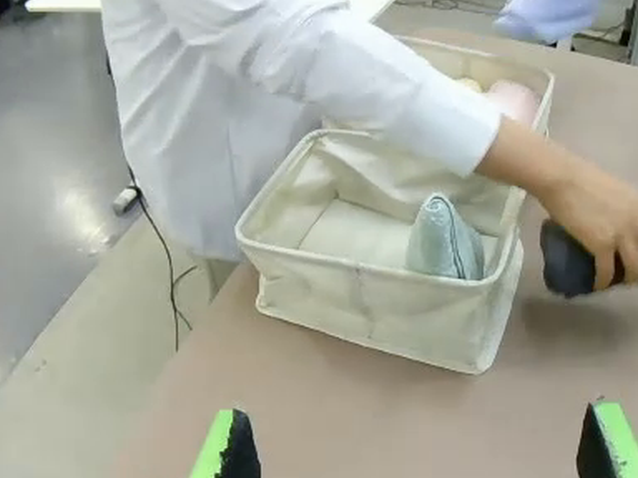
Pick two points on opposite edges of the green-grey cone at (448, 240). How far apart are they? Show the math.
Real span ~ 6.7 cm
Opposite edges: (443, 276), (454, 206)
Span in the image = sqrt((454 - 443)**2 + (276 - 206)**2) = 71 px
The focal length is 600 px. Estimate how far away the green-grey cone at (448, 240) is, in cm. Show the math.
Depth = focal length * real span / span in the image = 600 * 6.7 / 71 = 56.6 cm
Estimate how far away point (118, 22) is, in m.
0.596
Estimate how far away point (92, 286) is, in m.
1.860
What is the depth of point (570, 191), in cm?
53.3
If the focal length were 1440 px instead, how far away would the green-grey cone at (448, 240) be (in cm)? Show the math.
Depth = focal length * real span / span in the image = 1440 * 6.7 / 71 = 135.9 cm
